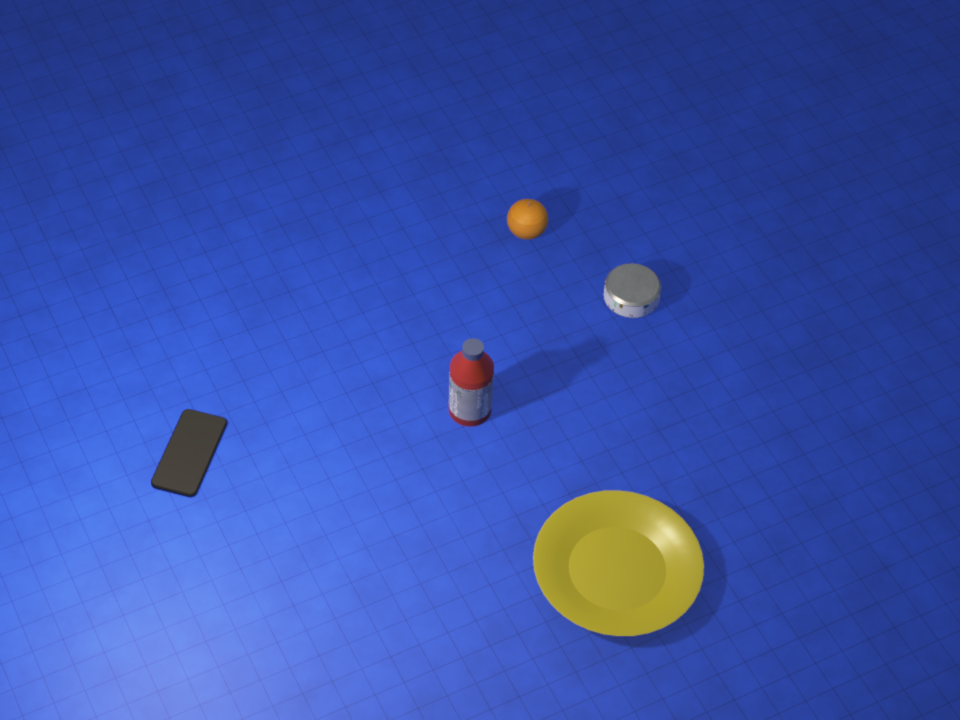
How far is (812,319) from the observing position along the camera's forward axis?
9.946 feet

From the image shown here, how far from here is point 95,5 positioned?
133.86 inches

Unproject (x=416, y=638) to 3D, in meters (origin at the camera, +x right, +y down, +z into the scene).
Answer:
(-0.085, 0.372, 2.672)

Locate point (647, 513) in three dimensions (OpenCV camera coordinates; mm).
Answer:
(233, 214, 2790)

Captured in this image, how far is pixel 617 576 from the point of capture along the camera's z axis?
273.7cm

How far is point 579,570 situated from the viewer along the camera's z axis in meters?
2.74

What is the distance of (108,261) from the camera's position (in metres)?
3.06

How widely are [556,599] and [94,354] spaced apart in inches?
31.00

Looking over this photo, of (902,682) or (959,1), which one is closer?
(902,682)

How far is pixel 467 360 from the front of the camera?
9.175 ft

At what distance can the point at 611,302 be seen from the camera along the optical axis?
3012 millimetres

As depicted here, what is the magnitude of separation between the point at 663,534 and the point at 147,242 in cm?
92.6

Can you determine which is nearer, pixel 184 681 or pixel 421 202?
pixel 184 681

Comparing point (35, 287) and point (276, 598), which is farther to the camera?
point (35, 287)

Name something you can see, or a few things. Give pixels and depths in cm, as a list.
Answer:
- bottle (471, 384): 280.8 cm
- phone (189, 453): 283.3 cm

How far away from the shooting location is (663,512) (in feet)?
9.14

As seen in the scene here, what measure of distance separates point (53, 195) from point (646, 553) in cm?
110.3

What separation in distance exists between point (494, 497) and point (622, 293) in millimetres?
399
